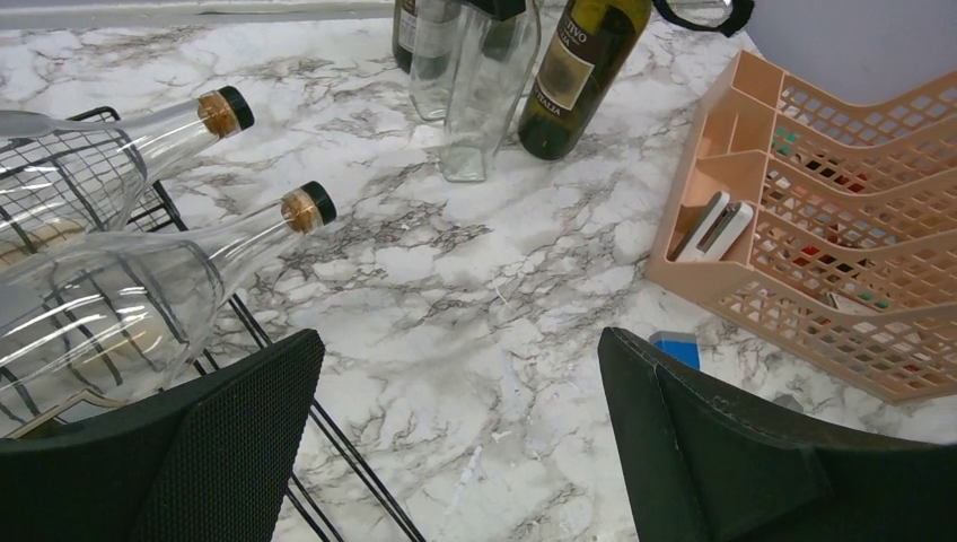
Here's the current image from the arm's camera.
- Which way is the wine bottle near <599, 28> from the fingertips, left or right, and how far?
A) 0.11 m to the left
B) 0.11 m to the right
- B
- Work out how far left or right the small blue block is from the claw.
A) 0.21 m to the right
B) 0.21 m to the left
- A
- What is the remaining forward travel for the fingers to reach the small blue block?
A) 0.34 m
B) 0.18 m
- B
